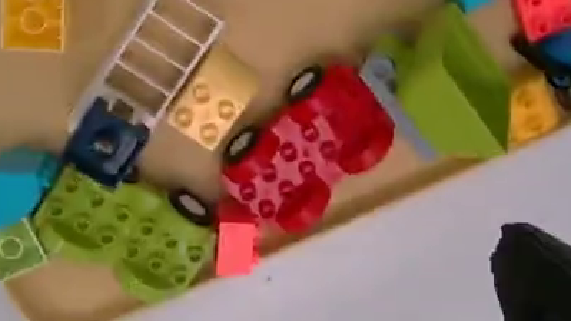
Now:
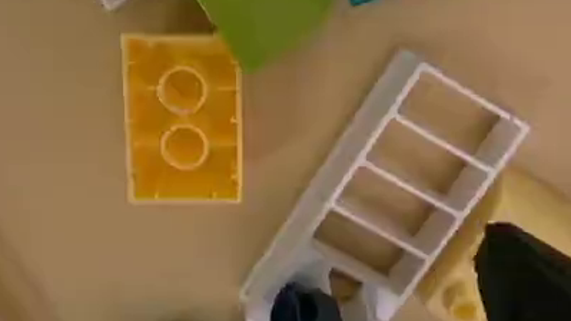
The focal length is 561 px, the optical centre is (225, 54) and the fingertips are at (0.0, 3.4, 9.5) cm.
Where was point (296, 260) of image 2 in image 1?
[97, 93]
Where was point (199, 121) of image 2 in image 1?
[42, 7]
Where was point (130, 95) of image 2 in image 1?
out of view
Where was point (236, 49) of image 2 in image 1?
out of view
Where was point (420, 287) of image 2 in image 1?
[166, 113]
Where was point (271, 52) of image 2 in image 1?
out of view
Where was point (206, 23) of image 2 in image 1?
out of view
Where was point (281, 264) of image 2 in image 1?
[89, 96]
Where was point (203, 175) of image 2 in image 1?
[43, 37]
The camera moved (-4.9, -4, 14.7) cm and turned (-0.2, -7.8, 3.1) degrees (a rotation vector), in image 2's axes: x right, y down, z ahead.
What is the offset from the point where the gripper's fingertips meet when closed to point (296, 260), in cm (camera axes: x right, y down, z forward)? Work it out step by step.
Match in image 1: (97, 93)
Lens distortion: small
Without the rotation = (97, 93) rotated by (0.2, 7.8, -3.1) degrees = (178, 95)
Disparity in y = 95 − 260 = -165 px
Pixels from centre = 95 − 54 = 41 px
Depth = (focal length × move down − pixels from centre × move ahead) / disparity = (561 × (-4) − 41 × 14.7) / (-165) = (-2244 − 602.7) / (-165) = -2846.7 / (-165) = 17.3 cm
Right of the camera = (x − centre x) × depth / focal length = (296 − 225) × 17.3 / 561 = 2.2 cm
Down from the camera = (y − centre y) × depth / focal length = (260 − 54) × 17.3 / 561 = 6.4 cm
Offset = (right, down, depth) − fingertips = (2.2, 6.4, 17.3) − (0.0, 3.4, 9.5) = (2.2, 3.0, 7.8) cm
Between the fingers? no
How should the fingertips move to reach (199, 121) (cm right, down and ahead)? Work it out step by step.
Match in image 1: (42, 7)
Lens distortion: small
Without the rotation = (42, 7) rotated by (0.2, 7.8, -3.1) degrees = (121, 14)
Disparity in y = 14 − 121 = -107 px
Pixels from centre = 14 − 54 = -40 px
Depth = (focal length × move down − pixels from centre × move ahead) / disparity = (561 × (-4) − (-40) × 14.7) / (-107) = (-2244 − (-588)) / (-107) = -1656 / (-107) = 15.5 cm
Right of the camera = (x − centre x) × depth / focal length = (199 − 225) × 15.5 / 561 = -0.7 cm
Down from the camera = (y − centre y) × depth / focal length = (121 − 54) × 15.5 / 561 = 1.9 cm
Offset = (right, down, depth) − fingertips = (-0.7, 1.9, 15.5) − (0.0, 3.4, 9.5) = (-0.7, -1.5, 6.0) cm
Between the fingers? no
